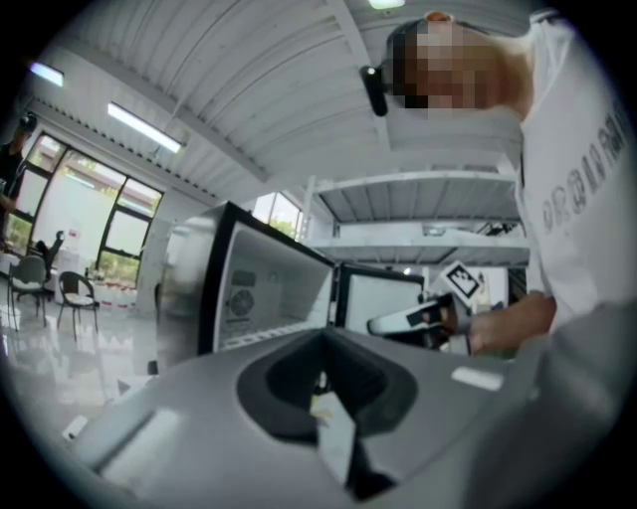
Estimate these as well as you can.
more remote of the surface at (329, 280) and the surface at (440, 196) - the surface at (440, 196)
the surface at (290, 216) camera range - 492.0 centimetres
depth reading for the surface at (219, 135) - 145.5 centimetres
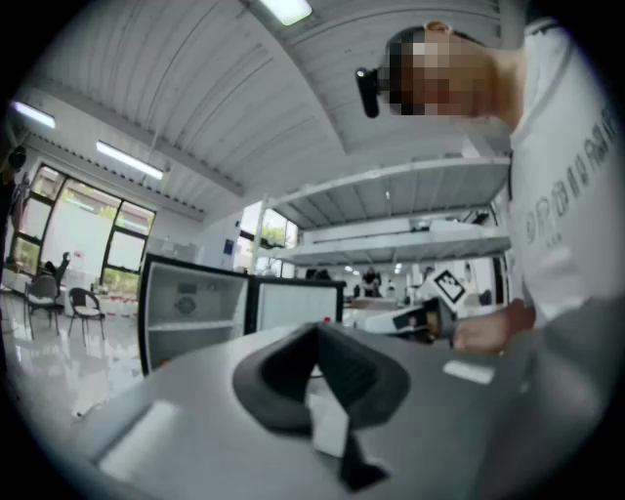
more remote of the surface at (190, 209) and the surface at (423, 337) - the surface at (190, 209)
the surface at (234, 240) camera range - 411.8 centimetres
depth reading for the surface at (251, 189) - 238.3 centimetres
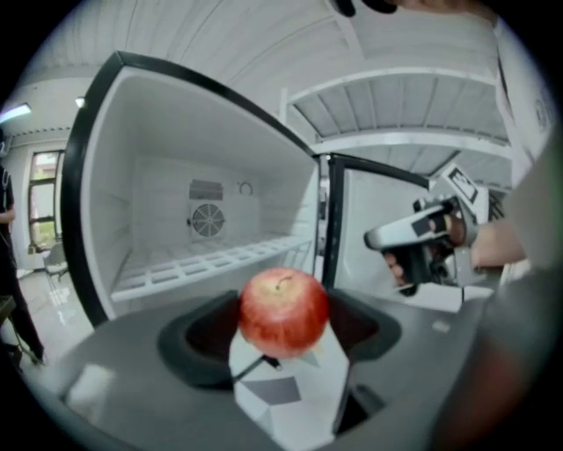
more remote of the surface at (247, 319) and the surface at (318, 262) - the surface at (318, 262)
the surface at (249, 252) camera range - 20.5 centimetres
depth reading for the surface at (295, 243) - 27.6 centimetres
